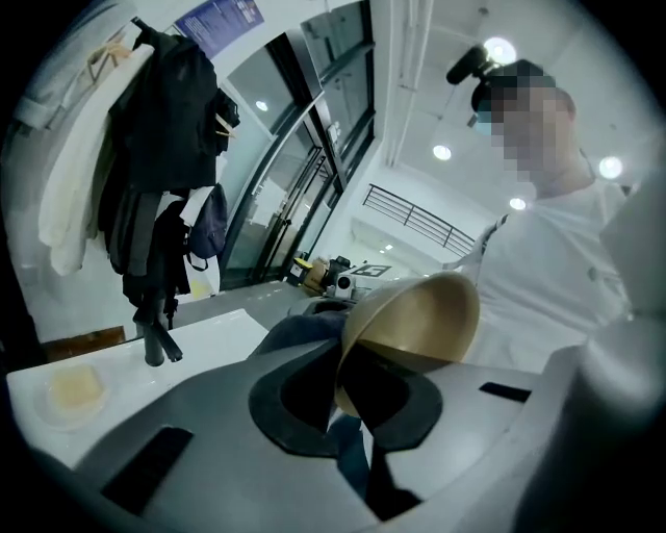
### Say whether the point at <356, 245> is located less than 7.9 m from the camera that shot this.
yes

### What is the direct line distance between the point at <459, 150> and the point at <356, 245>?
3.98 m

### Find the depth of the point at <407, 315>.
0.13 m

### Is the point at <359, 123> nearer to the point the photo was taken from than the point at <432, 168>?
yes

